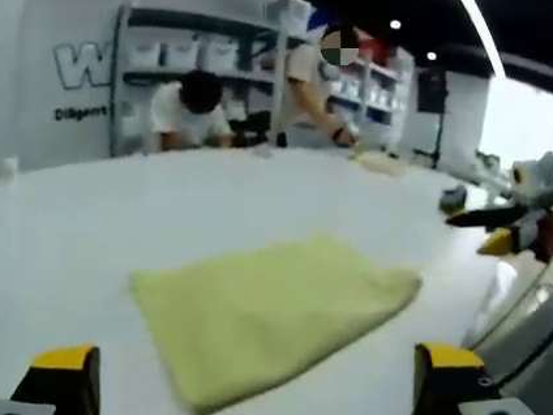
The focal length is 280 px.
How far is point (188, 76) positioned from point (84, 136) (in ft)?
5.538

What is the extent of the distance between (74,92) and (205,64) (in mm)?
1287

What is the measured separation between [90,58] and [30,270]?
2.630 m

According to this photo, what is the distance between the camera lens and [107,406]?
0.160 metres

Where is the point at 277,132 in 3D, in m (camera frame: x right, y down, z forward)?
(0.009, -0.457, 1.653)

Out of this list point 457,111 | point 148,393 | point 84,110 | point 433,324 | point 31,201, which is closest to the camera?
point 148,393

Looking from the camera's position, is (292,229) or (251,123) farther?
(251,123)

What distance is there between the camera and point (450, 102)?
4459 millimetres

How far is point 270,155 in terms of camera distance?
4.104 ft

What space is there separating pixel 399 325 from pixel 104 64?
2935 millimetres

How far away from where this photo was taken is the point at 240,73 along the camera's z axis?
2.332m

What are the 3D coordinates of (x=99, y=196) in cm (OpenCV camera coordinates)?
(-44.3, -3.6, 60.0)

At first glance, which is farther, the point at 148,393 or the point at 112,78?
the point at 112,78

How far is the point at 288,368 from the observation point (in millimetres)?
242

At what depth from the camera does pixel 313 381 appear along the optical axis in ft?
0.756

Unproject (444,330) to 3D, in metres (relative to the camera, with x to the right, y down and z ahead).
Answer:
(0.238, 0.163, 0.307)

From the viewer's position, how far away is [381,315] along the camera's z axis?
0.331 m

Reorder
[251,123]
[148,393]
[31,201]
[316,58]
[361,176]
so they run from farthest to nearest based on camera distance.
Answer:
[251,123] > [316,58] > [361,176] > [31,201] > [148,393]

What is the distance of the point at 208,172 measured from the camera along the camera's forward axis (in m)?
0.900

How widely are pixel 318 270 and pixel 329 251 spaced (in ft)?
0.243

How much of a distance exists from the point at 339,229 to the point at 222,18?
243.5 cm

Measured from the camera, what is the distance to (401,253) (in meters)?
0.513

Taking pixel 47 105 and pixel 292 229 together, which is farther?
pixel 47 105
